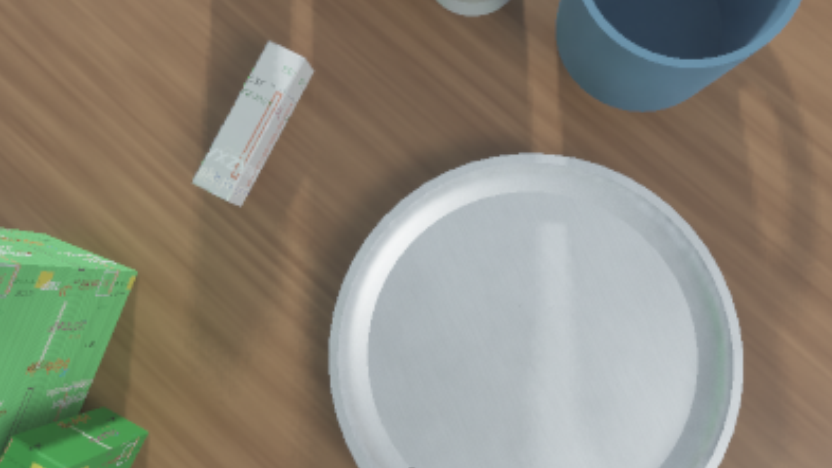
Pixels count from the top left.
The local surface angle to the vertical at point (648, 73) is 1 deg.
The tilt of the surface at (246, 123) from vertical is 90 deg.
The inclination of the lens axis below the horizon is 84 deg.
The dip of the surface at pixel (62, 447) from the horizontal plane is 90 deg.
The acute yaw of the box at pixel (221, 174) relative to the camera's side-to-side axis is 63 deg.
